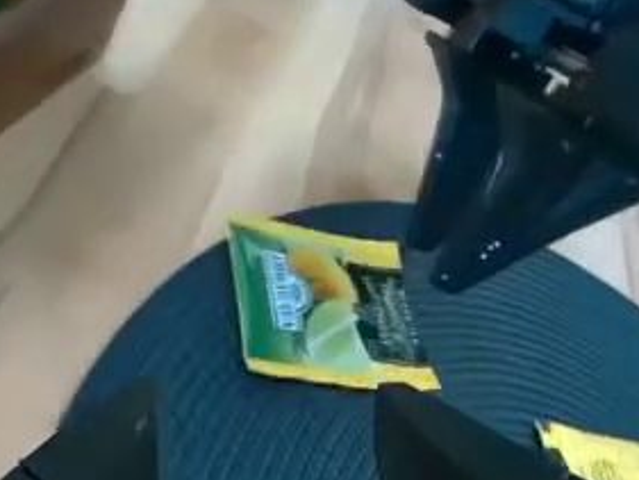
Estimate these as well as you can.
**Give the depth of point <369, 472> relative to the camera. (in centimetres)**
23.7 cm

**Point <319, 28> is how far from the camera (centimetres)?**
38.4 cm

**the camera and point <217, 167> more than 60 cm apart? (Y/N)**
N

